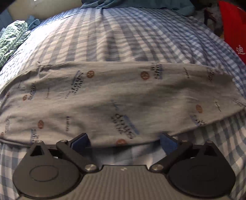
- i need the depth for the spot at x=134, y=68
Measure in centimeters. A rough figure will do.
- 19 cm
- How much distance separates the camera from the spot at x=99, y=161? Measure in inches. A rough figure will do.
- 6 in
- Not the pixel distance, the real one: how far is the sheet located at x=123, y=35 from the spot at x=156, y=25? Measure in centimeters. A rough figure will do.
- 16 cm
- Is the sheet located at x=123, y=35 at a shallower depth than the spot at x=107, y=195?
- No
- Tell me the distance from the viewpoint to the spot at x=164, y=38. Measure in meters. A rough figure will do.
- 0.30 m
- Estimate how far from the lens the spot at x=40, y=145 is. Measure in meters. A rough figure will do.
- 0.07 m
